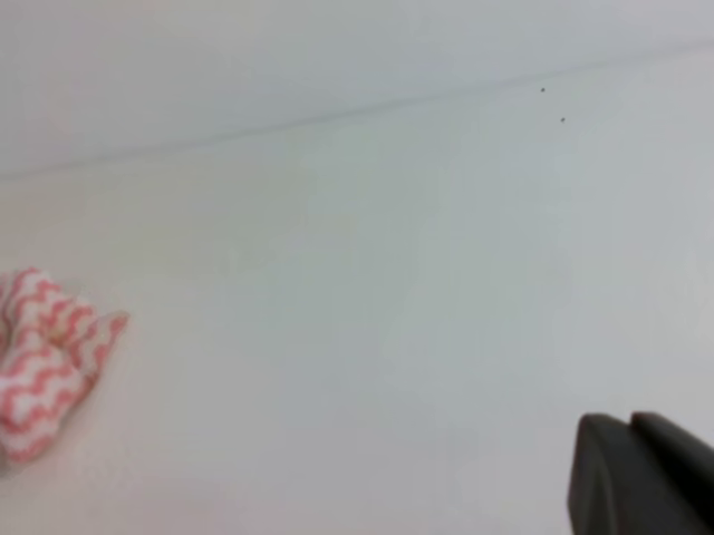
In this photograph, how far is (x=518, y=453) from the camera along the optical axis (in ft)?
1.033

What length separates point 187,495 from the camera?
0.311 m

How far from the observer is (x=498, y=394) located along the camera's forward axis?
339 mm

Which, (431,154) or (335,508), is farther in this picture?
(431,154)

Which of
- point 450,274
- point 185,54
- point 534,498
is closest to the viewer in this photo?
point 534,498

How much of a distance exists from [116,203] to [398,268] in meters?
0.240

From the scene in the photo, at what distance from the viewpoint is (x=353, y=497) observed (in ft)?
1.000

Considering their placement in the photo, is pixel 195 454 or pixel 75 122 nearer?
pixel 195 454

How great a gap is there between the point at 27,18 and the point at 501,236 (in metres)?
0.380

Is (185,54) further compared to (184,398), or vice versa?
(185,54)

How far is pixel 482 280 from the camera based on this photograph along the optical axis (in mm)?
400

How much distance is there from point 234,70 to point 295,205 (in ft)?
0.488

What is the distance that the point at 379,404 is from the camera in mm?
340

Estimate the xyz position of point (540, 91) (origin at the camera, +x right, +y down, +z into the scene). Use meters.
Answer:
(0.162, -0.161, 0.564)

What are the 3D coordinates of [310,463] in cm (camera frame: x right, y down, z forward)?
(-1.6, 8.3, 31.9)

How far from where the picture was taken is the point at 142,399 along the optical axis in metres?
0.350

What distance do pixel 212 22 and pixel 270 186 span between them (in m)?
0.138

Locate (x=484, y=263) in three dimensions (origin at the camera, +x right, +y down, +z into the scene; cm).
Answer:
(8.5, -1.4, 41.1)

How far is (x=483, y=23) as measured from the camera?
56.3 cm

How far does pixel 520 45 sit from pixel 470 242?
24.3 centimetres

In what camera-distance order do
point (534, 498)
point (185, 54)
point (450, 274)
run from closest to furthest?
1. point (534, 498)
2. point (450, 274)
3. point (185, 54)

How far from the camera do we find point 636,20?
1.902 feet

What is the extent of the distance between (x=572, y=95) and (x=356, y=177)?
19.8 cm
